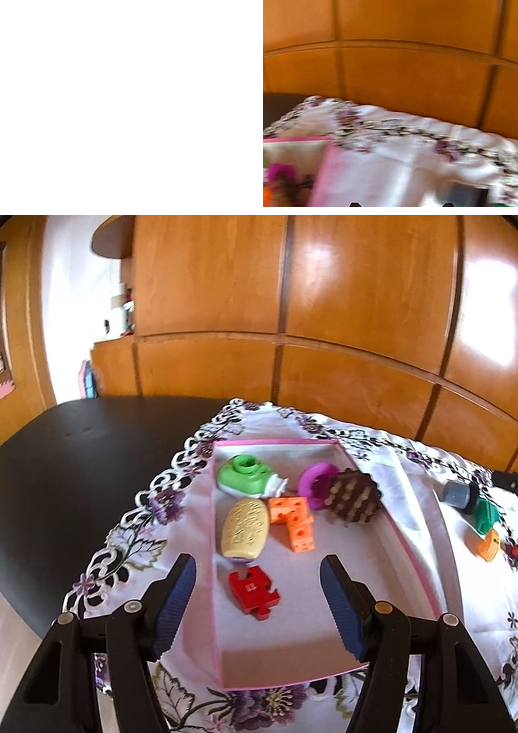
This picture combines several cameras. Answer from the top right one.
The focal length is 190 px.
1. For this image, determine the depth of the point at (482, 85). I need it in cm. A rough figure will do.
It's roughly 39 centimetres from the lens.
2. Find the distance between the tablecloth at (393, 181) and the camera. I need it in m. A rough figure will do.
I'd say 0.26 metres.
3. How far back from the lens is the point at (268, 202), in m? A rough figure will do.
Depth: 0.21 metres.
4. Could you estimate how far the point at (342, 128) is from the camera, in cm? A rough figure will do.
Its depth is about 39 centimetres.
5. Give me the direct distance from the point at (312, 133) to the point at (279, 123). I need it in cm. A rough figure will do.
Around 12 centimetres.
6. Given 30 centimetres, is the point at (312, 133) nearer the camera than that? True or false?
false
